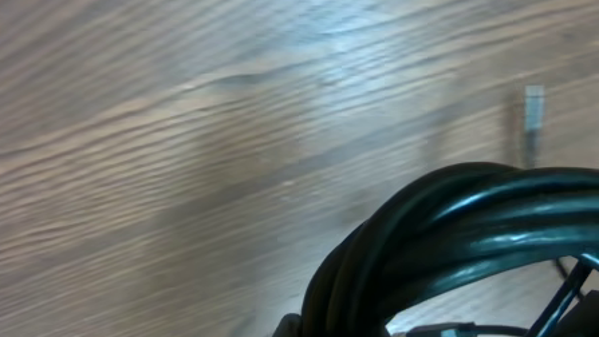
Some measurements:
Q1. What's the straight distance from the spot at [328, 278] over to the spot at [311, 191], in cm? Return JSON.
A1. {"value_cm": 20.5}

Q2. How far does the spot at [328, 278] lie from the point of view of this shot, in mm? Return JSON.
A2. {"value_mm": 93}

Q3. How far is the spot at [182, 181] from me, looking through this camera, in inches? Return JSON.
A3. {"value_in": 11.6}

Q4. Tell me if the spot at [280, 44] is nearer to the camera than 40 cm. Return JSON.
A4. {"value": true}

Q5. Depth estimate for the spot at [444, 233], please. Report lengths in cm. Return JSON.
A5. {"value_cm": 9.2}

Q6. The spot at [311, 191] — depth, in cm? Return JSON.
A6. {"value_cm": 29.7}

